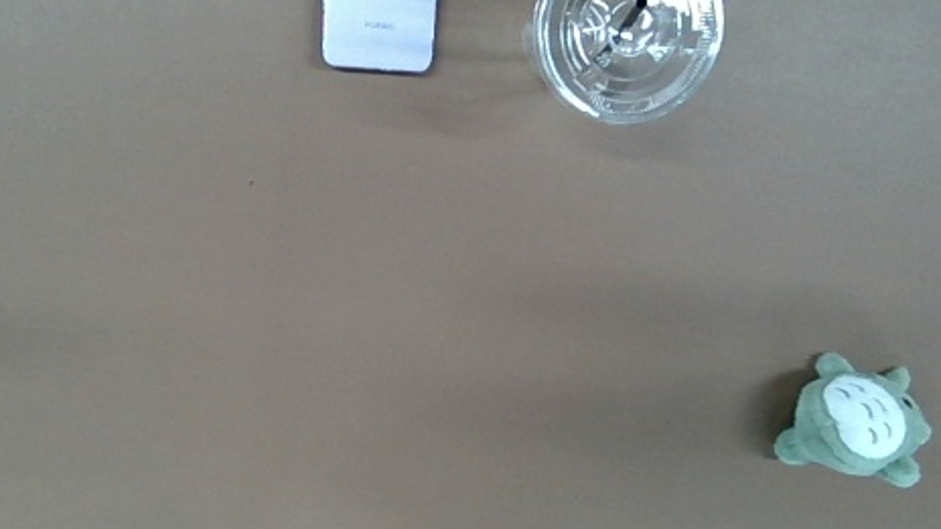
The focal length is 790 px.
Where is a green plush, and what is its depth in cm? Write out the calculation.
Location: (856, 424)
Endpoints: (797, 405), (928, 433)
Size in the image = √((928 − 797)² + (433 − 405)²) = 134 px
Physical size ≈ 10.3 cm
Distance from the camera = focal length × physical size ÷ size in the image = 790 × 10.3 ÷ 134 = 60.7 cm
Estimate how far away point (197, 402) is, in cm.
61.3
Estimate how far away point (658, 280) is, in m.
0.597
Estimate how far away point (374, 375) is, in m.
0.611
